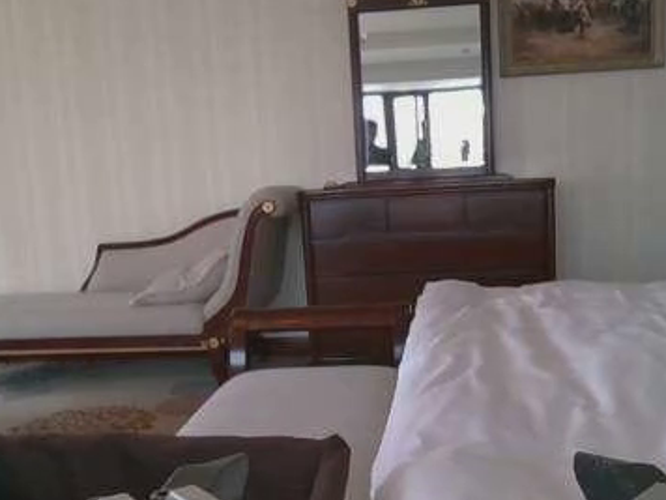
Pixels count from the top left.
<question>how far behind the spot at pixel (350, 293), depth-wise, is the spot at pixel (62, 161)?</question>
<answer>0.6 meters.</answer>
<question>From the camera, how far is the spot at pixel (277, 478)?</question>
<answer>0.7 meters.</answer>
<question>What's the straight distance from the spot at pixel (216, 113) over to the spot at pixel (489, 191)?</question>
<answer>1.5 meters.</answer>
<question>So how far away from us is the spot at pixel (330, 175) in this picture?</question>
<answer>3.9 meters.</answer>
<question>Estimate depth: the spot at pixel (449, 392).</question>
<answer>0.9 meters.</answer>
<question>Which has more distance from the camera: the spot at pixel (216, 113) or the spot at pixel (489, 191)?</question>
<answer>The spot at pixel (216, 113).</answer>
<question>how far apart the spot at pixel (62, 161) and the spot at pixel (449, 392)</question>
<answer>3.5 meters.</answer>
